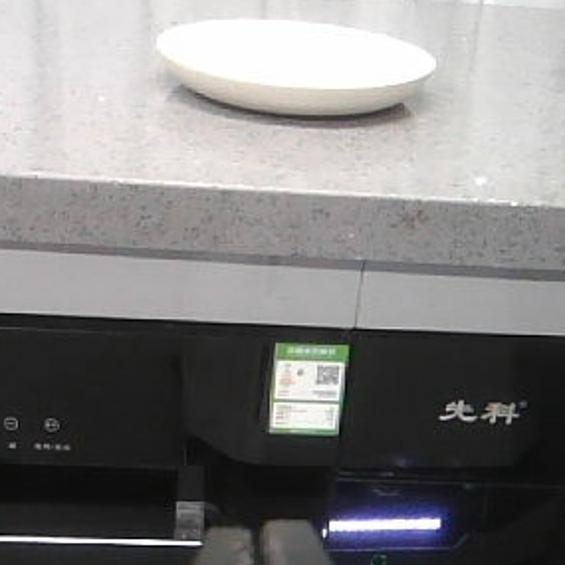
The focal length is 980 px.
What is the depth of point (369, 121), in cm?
64.5
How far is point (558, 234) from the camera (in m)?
0.541
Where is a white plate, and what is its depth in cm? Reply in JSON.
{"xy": [300, 64], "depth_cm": 75.0}
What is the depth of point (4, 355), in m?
0.575
